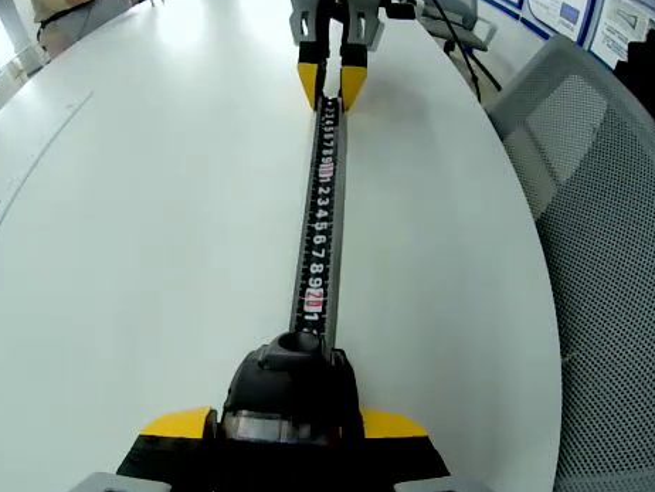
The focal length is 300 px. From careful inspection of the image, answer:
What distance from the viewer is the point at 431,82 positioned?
34.8 cm

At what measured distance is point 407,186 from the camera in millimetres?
239

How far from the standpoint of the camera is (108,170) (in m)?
0.24

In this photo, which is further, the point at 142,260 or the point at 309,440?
the point at 142,260

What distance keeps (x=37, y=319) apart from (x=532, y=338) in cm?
39.0

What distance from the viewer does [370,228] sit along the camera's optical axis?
0.21 m

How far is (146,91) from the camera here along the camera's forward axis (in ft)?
1.08

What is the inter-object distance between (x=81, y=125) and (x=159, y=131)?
174 mm

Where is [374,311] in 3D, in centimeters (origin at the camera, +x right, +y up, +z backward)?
(3.0, -4.0, -18.3)

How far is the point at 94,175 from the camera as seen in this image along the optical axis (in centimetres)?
24.1

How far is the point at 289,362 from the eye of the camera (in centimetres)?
8.7

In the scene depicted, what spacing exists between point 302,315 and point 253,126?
7.67 inches

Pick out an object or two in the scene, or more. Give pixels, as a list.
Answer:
- mesh chair [640, 284]

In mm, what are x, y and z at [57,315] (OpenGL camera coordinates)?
(-209, -49, -161)

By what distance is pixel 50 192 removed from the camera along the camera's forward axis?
9.11 inches

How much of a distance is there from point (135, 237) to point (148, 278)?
4.3cm

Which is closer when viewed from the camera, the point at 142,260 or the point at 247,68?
the point at 142,260

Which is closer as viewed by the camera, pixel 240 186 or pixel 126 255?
pixel 126 255
